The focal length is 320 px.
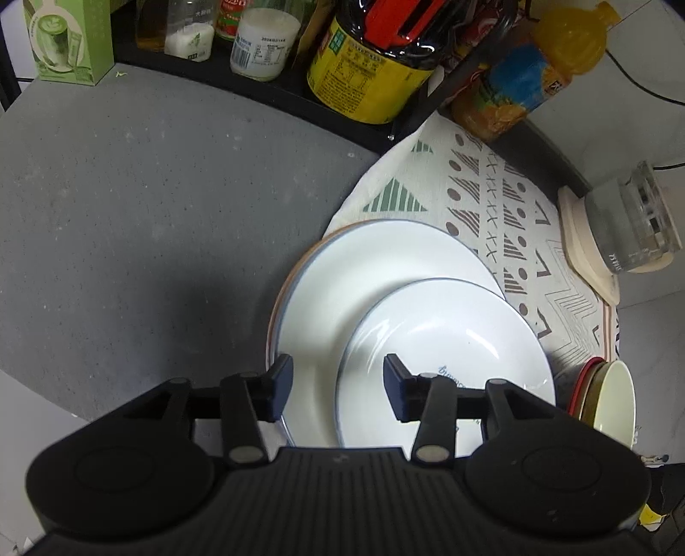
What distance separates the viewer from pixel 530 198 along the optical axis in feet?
1.244

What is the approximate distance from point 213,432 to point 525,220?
417mm

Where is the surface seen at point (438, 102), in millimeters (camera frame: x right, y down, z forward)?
(80, -147, 217)

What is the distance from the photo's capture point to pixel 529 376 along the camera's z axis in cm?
20.2

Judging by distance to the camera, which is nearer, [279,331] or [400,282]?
[279,331]

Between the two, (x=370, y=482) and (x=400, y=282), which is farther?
(x=400, y=282)

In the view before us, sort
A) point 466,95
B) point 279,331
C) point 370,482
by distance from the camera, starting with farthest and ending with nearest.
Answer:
point 466,95
point 279,331
point 370,482

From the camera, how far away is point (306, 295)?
0.176 meters

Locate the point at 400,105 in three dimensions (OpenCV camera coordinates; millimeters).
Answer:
(54, -157, 244)

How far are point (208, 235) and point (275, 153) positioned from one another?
0.091 meters

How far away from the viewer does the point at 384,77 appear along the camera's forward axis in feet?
0.677

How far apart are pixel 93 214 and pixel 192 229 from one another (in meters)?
0.081

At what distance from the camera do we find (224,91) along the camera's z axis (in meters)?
0.242

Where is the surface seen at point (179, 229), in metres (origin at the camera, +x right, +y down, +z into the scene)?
(-0.112, -0.039, 0.201)

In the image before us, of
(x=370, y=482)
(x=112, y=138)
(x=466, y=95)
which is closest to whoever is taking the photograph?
(x=370, y=482)

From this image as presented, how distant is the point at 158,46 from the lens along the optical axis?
20.6 cm

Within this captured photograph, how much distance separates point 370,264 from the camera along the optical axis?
198mm

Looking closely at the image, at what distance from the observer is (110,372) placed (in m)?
0.161

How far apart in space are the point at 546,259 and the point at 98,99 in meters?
0.548

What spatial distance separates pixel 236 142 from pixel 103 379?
0.206 metres

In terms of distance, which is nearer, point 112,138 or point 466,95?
point 112,138

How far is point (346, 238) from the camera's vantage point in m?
0.193

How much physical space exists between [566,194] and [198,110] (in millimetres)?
533
